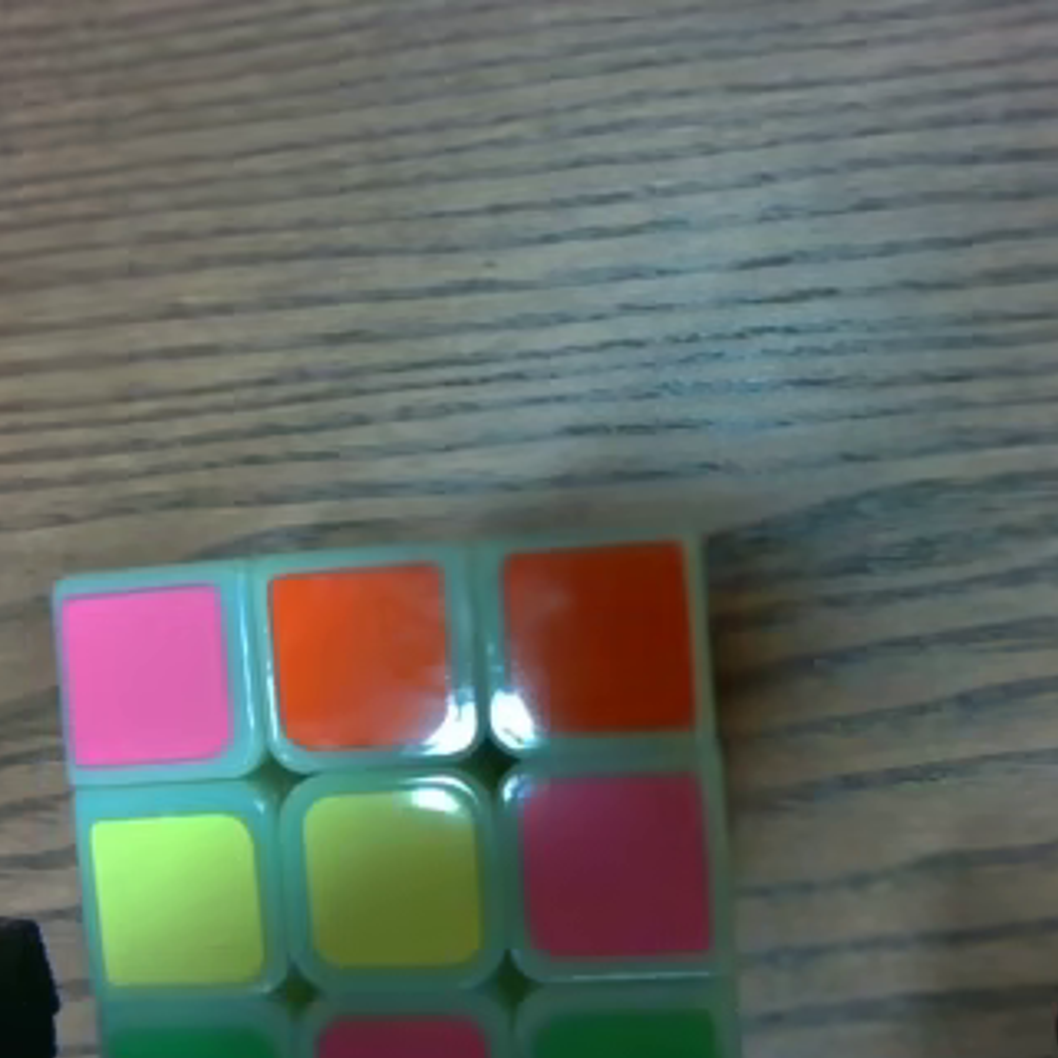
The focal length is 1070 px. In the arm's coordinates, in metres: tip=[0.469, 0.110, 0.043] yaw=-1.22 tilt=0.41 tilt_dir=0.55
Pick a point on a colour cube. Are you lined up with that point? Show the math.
Colour cube: at (400, 795)
Going straight down, the gripper lands at: (538, 981)
Error right in the picture: about -0.010 m
Error up in the picture: about 0.019 m
Picture right, in the arm's axes = (cos(yaw), sin(yaw)) = (cos(-1.22), sin(-1.22)) = (0.344, -0.939)
Picture up, in the arm's axes = (-sin(yaw), cos(yaw)) = (0.939, 0.344)
Move = error right * picture right + error up * picture up = -0.010 * (0.344, -0.939) + 0.019 * (0.939, 0.344) = (0.014, 0.016) m
New position = tip + move = (0.469, 0.110) + (0.014, 0.016) = (0.483, 0.126) m
Distance to move = sqrt(0.014^2 + 0.016^2) = 0.021 m
Lined up (within 0.02 m)? 0.021 >= 0.02, so no
